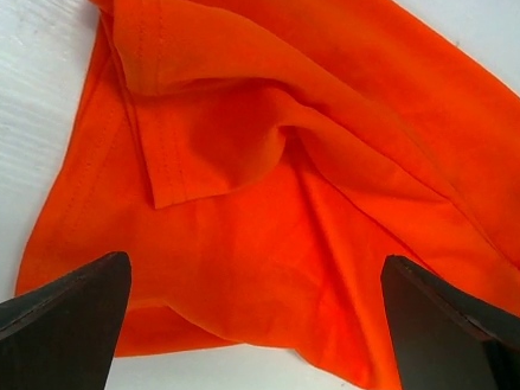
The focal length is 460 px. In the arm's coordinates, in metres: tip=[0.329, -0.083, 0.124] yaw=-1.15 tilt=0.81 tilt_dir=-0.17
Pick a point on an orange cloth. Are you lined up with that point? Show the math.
Orange cloth: at (280, 133)
Going straight down, the gripper lands at: (164, 206)
Offset right in the picture: about 0.049 m
Offset up in the picture: about 0.035 m
Picture right, in the arm's axes = (cos(yaw), sin(yaw)) = (cos(-1.15), sin(-1.15)) = (0.408, -0.913)
Picture up, in the arm's axes = (-sin(yaw), cos(yaw)) = (0.913, 0.408)
Move = offset right * picture right + offset up * picture up = 0.049 * (0.408, -0.913) + 0.035 * (0.913, 0.408) = (0.052, -0.030) m
Goal = tip + move = (0.329, -0.083) + (0.052, -0.030) = (0.381, -0.113) m
Distance to move = sqrt(0.052^2 + (-0.030)^2) = 0.060 m
Lined up (within 0.02 m)? 0.060 >= 0.02, so no
